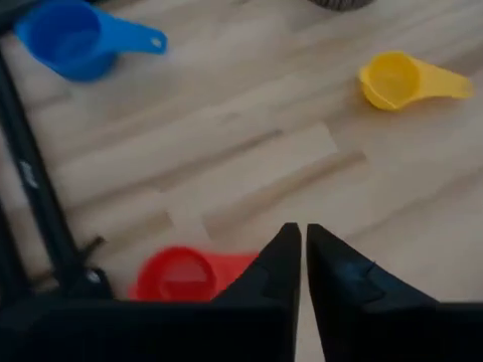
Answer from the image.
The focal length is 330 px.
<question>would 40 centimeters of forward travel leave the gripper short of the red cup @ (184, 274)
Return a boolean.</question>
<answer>False</answer>
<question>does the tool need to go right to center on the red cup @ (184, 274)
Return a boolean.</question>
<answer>False</answer>
